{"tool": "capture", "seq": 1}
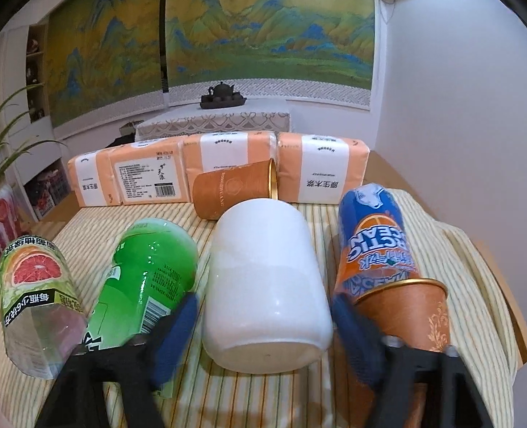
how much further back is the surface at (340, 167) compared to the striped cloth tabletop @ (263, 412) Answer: 15.8 cm
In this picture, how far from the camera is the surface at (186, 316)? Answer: 9.2 cm
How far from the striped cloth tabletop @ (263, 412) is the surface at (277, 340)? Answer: 6.8 cm
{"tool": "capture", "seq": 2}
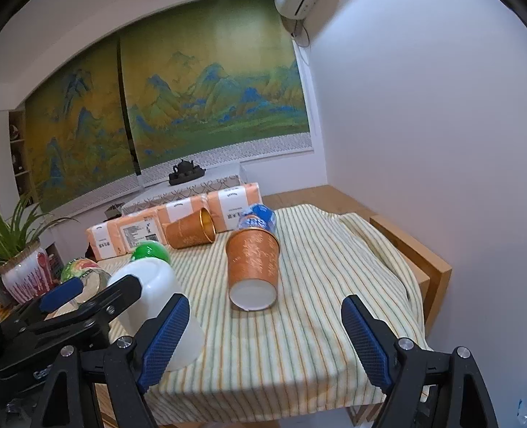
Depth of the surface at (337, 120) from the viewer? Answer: 143.0 cm
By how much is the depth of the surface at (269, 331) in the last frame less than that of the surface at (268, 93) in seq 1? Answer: 122.8 cm
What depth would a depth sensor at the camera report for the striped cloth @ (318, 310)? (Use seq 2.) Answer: 21.9 cm
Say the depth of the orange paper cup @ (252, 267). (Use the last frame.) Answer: 23.4 cm
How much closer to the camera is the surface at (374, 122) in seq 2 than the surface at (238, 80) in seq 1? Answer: 39.6 cm
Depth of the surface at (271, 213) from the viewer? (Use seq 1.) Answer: 14.4 cm
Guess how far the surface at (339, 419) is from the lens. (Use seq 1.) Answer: 8.8 cm
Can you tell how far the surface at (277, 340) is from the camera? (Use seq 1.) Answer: 8.5 cm
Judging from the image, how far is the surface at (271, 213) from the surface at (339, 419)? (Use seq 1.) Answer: 14.6 cm
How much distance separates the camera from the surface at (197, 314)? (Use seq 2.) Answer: 24.9 cm
